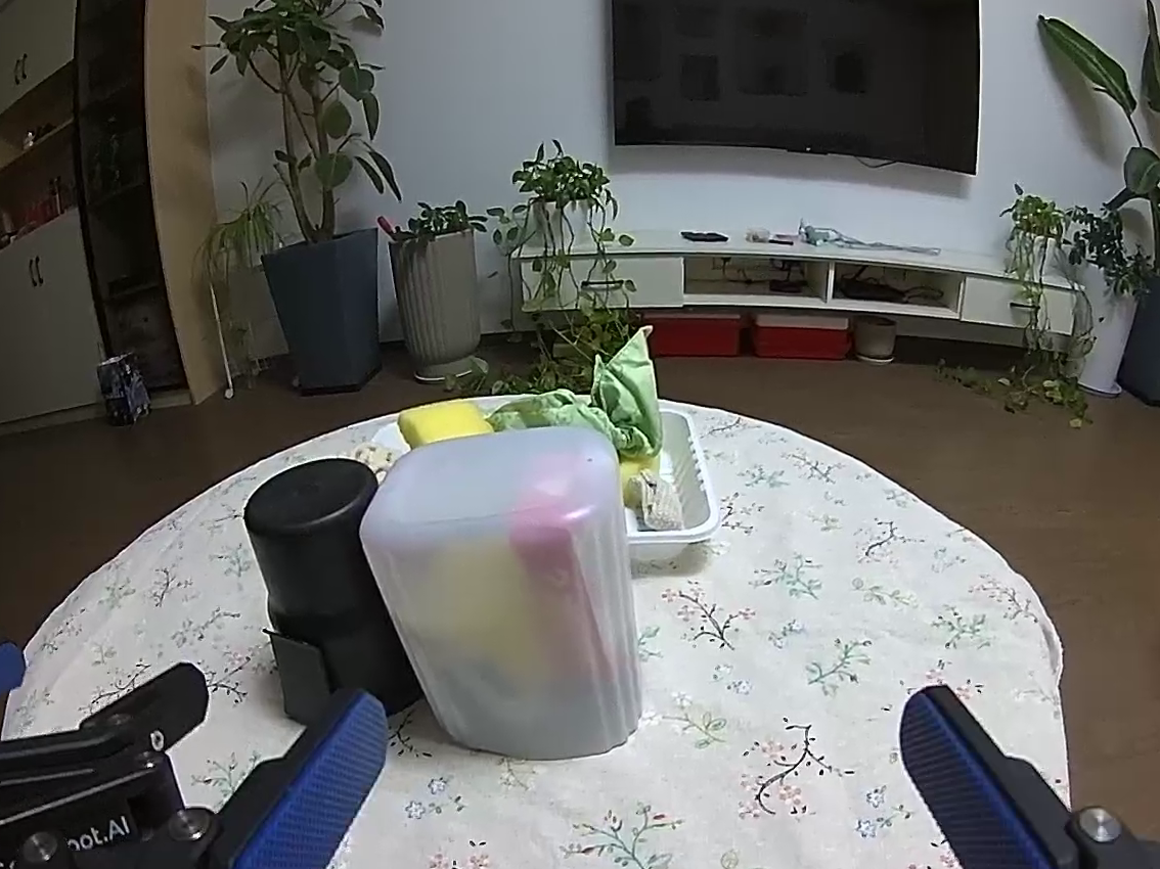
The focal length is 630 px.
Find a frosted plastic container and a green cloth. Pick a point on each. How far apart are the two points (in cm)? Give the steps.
Frosted plastic container: pixel (494, 544), depth ≈ 22.3 cm
Green cloth: pixel (619, 406), depth ≈ 44.1 cm
Offset across the image ≈ 9.5 cm
Depth offset = 44.1 - 22.3 = 21.8 cm
Total distance = sqrt(offset across the image^2 + depth offset^2) = sqrt(9.5^2 + 21.8^2) = 23.8 cm
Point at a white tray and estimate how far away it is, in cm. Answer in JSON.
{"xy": [687, 456], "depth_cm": 49.2}
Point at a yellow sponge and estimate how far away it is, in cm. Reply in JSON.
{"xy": [454, 419], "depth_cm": 43.8}
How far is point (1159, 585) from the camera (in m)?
1.050
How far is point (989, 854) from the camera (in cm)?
6.9
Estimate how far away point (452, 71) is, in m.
1.734
